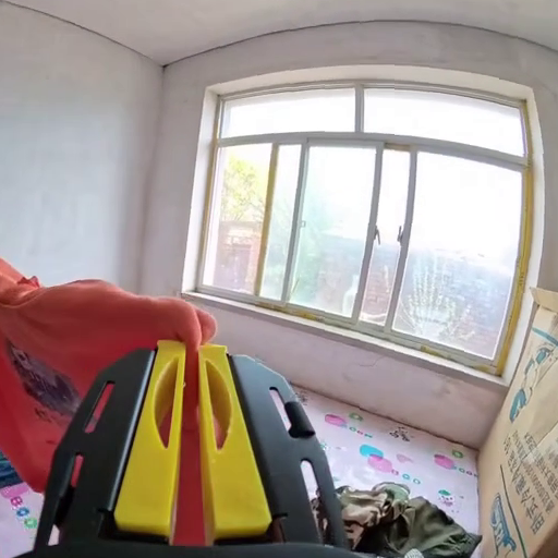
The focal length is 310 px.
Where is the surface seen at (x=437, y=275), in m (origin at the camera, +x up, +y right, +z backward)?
(0.069, 1.237, -2.308)

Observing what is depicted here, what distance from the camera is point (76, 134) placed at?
2.297 meters

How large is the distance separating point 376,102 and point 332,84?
0.413 m

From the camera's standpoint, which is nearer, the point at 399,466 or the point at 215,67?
the point at 399,466

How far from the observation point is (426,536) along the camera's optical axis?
2.937ft

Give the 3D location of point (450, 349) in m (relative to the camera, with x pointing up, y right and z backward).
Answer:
(-0.465, 1.348, -2.208)

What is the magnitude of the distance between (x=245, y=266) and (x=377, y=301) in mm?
1285

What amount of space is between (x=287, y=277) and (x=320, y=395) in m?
1.070

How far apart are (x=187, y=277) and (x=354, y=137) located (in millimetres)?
2054

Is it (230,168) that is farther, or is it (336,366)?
(230,168)

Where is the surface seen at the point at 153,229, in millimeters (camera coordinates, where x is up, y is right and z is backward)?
(587, -1356, -3198)

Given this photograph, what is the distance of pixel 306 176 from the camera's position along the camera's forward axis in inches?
108.25

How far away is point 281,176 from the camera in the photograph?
2860mm

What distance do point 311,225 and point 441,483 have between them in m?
2.166

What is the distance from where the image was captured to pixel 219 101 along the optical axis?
10.089 ft

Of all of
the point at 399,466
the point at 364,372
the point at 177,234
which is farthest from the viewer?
the point at 177,234

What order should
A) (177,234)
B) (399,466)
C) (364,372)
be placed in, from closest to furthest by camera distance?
(399,466) < (364,372) < (177,234)

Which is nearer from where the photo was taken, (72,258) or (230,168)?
(72,258)

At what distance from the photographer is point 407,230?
2.393 meters

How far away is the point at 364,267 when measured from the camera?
2542mm

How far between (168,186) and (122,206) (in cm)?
53.5

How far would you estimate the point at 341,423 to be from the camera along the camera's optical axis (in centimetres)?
198.0

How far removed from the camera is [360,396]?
2288 mm
